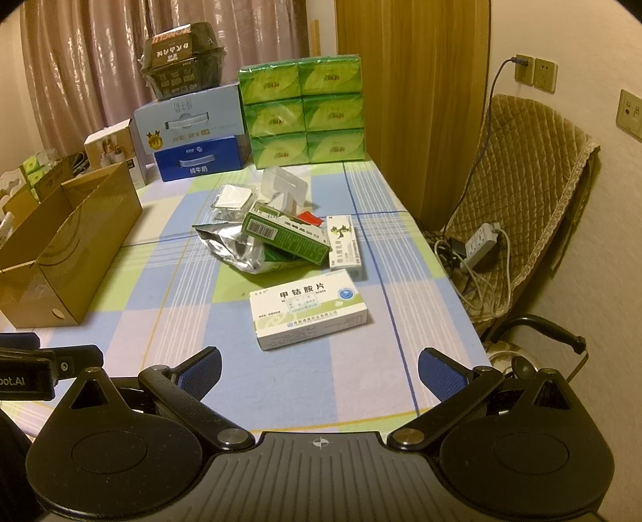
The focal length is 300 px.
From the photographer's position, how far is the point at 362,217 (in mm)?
512

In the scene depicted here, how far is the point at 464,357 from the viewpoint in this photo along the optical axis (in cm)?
29.1

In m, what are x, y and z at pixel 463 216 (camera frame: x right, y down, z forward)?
(0.504, -0.218, 0.964)

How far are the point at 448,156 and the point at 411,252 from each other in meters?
0.71

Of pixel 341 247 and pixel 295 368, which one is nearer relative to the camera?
pixel 295 368

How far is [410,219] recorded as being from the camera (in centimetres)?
50.3

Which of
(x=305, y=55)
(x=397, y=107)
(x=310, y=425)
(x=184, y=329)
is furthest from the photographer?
(x=305, y=55)

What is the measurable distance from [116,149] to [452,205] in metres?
1.15

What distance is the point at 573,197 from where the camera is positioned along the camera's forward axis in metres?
0.50

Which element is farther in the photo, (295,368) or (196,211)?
(196,211)

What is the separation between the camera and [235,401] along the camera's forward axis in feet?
0.91

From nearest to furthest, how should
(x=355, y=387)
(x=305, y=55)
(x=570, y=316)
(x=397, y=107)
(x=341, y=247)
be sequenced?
(x=355, y=387)
(x=341, y=247)
(x=570, y=316)
(x=397, y=107)
(x=305, y=55)

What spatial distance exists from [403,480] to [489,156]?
976 mm

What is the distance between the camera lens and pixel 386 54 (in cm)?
67.8

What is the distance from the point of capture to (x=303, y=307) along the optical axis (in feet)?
1.09

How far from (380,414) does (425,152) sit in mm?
912

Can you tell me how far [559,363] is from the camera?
24.27 inches

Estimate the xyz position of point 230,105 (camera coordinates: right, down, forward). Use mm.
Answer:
(-207, -393, 583)

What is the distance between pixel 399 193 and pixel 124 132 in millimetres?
900

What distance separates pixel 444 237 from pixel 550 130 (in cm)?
53.9

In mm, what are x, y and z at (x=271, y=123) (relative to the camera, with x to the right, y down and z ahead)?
(-112, -351, 612)

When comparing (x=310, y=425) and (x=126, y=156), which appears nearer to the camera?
(x=310, y=425)

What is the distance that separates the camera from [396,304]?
0.36m
